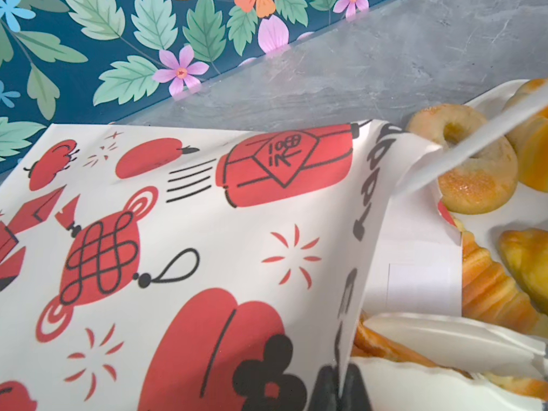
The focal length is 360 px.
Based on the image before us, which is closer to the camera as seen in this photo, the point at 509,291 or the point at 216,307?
the point at 216,307

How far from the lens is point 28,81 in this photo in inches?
16.48

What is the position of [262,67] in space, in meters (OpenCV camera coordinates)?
(-0.012, -0.154, 0.434)

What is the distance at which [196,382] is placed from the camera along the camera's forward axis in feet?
0.430

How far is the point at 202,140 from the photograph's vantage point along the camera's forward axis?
22.1 centimetres

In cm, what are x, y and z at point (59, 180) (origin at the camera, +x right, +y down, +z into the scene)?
(-12.8, -1.6, 25.1)

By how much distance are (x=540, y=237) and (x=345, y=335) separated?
0.196 metres

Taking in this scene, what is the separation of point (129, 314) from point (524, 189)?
0.927ft

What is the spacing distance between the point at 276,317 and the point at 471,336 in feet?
0.332

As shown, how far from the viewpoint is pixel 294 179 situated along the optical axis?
15.6cm

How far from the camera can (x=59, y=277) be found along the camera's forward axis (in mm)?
192

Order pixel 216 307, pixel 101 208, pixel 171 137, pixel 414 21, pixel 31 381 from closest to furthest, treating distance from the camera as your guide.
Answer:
1. pixel 216 307
2. pixel 31 381
3. pixel 101 208
4. pixel 171 137
5. pixel 414 21

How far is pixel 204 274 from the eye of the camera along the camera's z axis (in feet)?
0.499

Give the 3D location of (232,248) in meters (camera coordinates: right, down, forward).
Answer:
(-0.015, 0.016, 0.152)

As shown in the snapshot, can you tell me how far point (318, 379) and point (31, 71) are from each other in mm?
443

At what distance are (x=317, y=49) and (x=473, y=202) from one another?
273 millimetres

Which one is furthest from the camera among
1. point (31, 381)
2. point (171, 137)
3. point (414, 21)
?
point (414, 21)

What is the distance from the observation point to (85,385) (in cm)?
15.3

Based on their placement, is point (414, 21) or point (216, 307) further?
point (414, 21)

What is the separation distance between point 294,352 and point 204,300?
0.043 m

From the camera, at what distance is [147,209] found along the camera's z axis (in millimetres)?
186

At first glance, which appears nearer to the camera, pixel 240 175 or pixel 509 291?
pixel 240 175

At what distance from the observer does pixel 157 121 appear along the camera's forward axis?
440 mm
